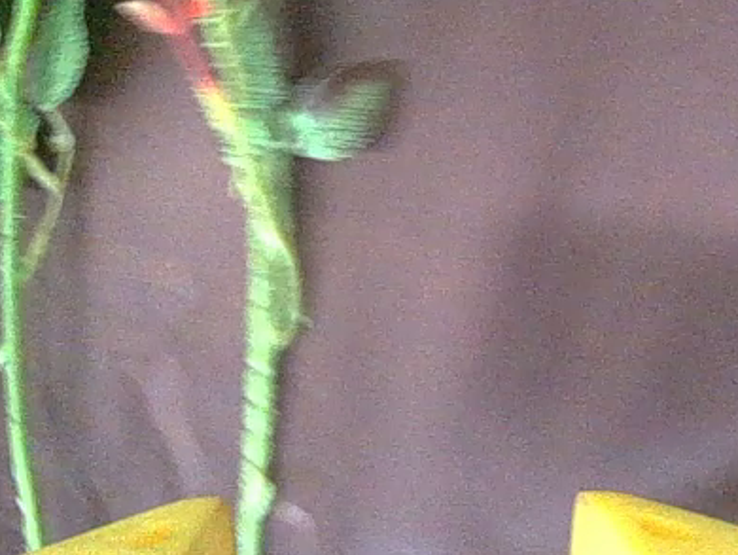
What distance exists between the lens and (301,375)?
212 mm

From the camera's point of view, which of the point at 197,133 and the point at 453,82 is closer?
the point at 453,82

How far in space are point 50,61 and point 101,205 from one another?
0.045 metres

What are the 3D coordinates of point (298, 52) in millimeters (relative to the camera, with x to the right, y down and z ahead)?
(-19, -61, 199)

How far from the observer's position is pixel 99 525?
9.82 inches

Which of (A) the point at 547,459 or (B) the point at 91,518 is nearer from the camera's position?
(A) the point at 547,459

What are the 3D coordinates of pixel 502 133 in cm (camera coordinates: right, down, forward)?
(3.3, -3.6, 18.1)

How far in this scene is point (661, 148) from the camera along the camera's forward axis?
0.168 m

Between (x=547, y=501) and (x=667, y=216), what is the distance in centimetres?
7.8

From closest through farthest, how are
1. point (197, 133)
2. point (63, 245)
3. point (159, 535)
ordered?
point (159, 535), point (197, 133), point (63, 245)

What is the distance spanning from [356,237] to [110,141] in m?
0.086

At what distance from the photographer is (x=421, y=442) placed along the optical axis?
0.201 meters

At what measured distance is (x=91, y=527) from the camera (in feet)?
0.823

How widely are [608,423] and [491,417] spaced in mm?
30

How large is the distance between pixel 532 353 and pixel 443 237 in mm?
37

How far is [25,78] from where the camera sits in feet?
0.718

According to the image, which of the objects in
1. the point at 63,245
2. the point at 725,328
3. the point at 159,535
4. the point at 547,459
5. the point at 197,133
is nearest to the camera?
the point at 159,535

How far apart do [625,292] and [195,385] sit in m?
0.128

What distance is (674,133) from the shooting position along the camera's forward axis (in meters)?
0.166

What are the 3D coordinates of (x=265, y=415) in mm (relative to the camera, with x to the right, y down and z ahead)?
(-30, 40, 218)

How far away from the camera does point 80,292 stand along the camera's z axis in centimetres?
23.9

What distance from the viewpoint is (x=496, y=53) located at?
7.03 inches

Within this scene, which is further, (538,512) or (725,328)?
(538,512)
